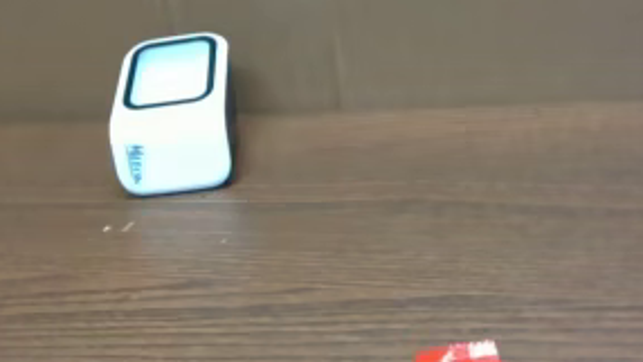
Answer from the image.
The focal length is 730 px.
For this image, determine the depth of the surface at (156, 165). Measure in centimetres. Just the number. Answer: 53.1
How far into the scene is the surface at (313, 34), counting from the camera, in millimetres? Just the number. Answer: 620
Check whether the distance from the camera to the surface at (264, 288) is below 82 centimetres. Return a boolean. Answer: True
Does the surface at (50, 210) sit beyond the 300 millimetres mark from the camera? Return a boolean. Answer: True
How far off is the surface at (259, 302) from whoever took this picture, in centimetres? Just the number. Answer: 41.7
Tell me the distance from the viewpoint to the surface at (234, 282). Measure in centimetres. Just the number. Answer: 43.8
